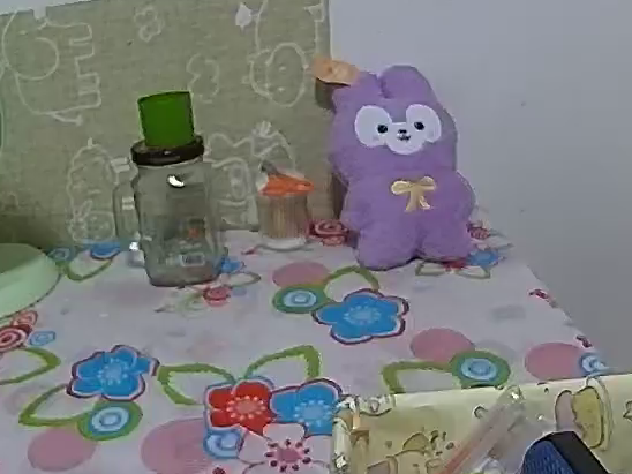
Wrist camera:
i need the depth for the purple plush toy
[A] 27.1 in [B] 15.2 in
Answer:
[A] 27.1 in
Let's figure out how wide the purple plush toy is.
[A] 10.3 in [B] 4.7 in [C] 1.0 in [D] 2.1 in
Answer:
[B] 4.7 in
